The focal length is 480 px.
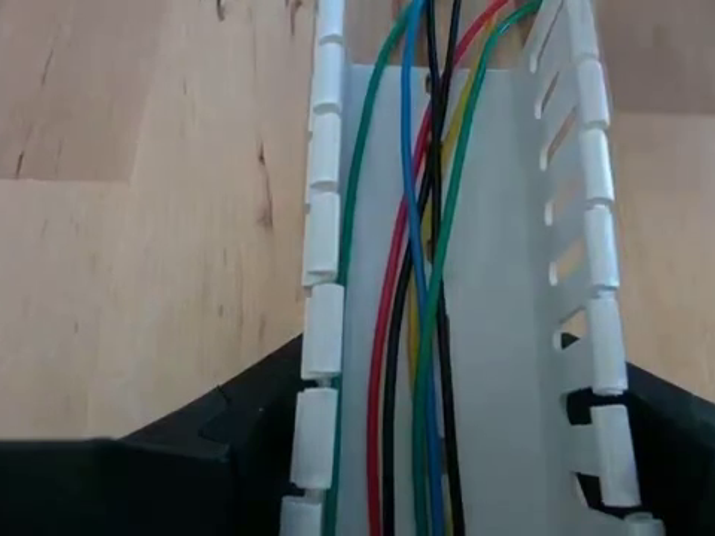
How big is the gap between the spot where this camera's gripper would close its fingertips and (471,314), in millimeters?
12

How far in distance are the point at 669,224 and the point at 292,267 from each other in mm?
99

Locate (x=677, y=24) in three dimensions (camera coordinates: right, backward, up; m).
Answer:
(0.101, -0.144, 0.077)

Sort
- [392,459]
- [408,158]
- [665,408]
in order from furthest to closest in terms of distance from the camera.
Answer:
[408,158] > [392,459] > [665,408]

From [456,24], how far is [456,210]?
57 millimetres

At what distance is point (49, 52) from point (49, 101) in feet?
0.054

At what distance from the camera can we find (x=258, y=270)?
11.8 cm

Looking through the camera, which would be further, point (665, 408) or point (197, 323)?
point (197, 323)

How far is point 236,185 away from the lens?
0.125 m

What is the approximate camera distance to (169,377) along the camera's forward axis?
110 millimetres

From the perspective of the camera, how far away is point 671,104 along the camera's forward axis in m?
0.134

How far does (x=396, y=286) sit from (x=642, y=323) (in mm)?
62

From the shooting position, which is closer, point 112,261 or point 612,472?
point 612,472

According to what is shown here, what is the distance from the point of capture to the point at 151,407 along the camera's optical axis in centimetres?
10.8

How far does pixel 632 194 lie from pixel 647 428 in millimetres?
81

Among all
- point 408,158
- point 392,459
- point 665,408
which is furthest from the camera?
point 408,158

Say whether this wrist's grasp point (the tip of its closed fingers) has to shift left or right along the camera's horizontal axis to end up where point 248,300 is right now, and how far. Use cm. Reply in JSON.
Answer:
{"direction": "left", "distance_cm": 4.4}

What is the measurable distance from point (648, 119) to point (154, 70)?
5.52 inches

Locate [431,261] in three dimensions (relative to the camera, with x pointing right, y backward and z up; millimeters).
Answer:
(18, -114, 2)

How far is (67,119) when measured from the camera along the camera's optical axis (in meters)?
0.132

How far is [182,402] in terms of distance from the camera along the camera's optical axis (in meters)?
0.108

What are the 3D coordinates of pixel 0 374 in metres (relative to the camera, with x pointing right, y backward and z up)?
(-0.078, -0.110, -0.023)

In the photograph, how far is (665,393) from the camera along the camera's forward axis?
0.069 meters

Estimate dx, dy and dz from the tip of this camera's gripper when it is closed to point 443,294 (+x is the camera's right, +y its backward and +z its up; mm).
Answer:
(1, -3, 14)

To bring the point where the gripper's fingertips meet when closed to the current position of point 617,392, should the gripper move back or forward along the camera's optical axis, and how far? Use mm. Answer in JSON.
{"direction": "back", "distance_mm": 37}

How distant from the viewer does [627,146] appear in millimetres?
130

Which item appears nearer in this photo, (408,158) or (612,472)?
(612,472)
